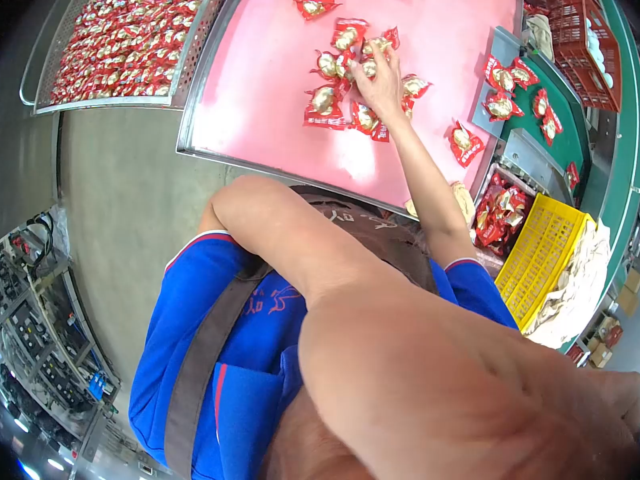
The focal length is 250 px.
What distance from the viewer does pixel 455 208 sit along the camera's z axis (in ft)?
1.12

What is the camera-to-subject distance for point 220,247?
215 mm

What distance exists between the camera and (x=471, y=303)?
207 millimetres

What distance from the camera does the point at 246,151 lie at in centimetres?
57.5

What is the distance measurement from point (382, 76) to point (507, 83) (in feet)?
1.33

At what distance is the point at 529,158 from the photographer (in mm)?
484

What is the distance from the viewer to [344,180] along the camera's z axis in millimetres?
611

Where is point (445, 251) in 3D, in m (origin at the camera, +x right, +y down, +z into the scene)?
(0.186, 0.016, 0.331)

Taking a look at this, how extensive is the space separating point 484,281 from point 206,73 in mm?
736

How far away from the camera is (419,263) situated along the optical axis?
0.23 meters

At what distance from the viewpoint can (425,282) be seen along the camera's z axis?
21.1cm

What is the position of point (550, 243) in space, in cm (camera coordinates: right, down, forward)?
(72.8, 0.6, 52.0)

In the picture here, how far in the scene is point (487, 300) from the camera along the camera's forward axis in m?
0.21

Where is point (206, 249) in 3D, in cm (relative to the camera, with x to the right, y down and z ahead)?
(-10.9, 0.8, 21.8)
